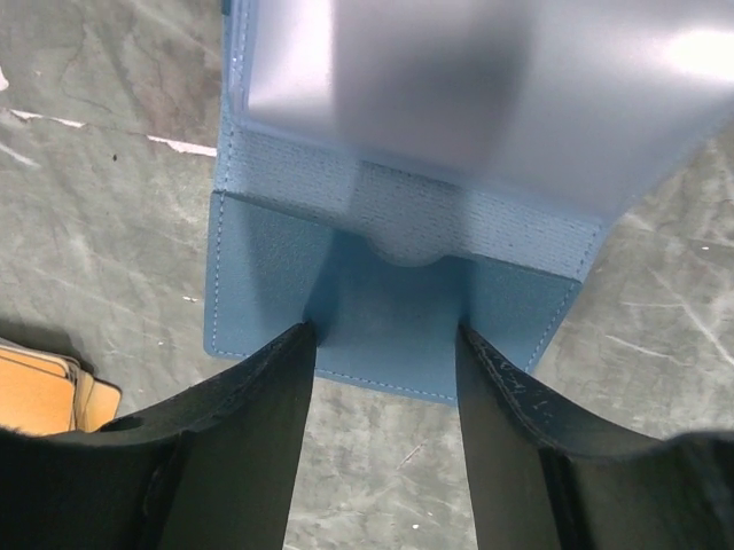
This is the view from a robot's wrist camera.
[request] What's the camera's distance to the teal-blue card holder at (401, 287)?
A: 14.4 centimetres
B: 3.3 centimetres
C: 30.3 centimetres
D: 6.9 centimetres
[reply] A: 14.4 centimetres
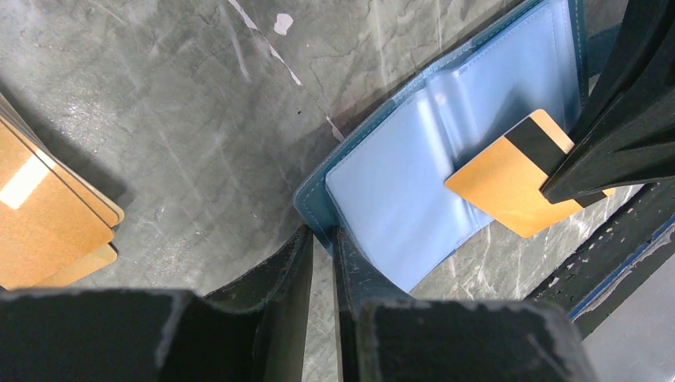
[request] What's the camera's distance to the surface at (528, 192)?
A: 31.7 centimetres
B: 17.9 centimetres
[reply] B: 17.9 centimetres
